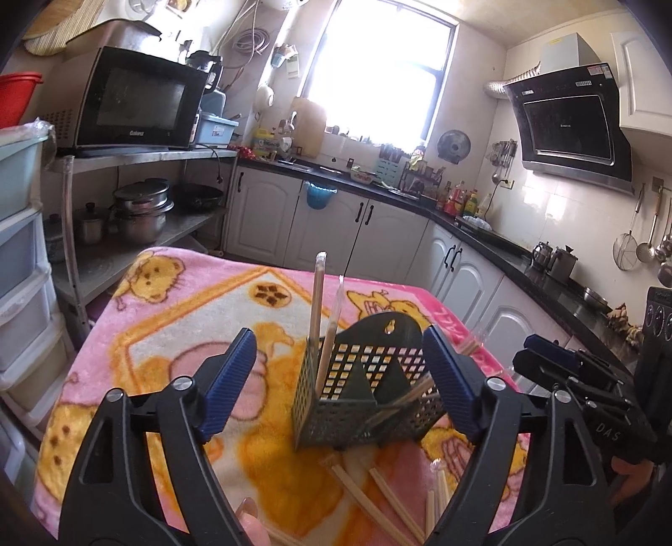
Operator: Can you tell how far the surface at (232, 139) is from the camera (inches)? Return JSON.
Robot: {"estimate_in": 54}
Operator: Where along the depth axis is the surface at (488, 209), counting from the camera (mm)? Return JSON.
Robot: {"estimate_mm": 1713}
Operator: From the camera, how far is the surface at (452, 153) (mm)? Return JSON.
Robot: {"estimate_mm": 1867}
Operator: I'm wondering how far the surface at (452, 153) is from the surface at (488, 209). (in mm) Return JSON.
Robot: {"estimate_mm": 567}
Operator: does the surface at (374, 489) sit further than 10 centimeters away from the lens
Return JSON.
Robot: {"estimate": true}
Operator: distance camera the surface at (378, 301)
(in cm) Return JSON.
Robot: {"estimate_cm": 63}
